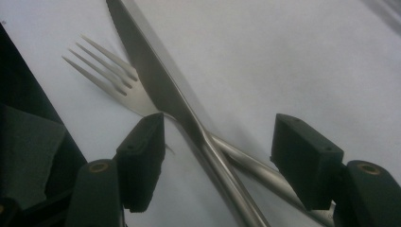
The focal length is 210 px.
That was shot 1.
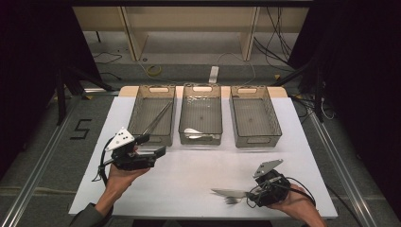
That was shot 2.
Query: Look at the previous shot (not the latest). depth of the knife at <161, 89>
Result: 5.3 inches
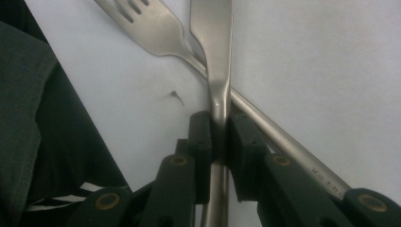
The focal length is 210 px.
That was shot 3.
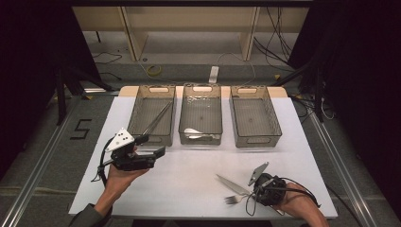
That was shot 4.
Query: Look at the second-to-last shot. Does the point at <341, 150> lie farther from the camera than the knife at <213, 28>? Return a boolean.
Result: True
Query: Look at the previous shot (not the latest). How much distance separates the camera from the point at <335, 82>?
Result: 4.4 inches
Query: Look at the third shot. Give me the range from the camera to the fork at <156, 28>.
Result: 4.3 inches
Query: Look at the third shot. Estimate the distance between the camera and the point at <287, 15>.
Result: 4.3 inches
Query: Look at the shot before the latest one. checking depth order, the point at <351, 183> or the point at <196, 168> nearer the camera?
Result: The point at <196, 168>
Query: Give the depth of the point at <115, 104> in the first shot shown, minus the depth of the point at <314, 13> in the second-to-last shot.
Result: 1.0 inches
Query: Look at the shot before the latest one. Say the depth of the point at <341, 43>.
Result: 4.4 inches
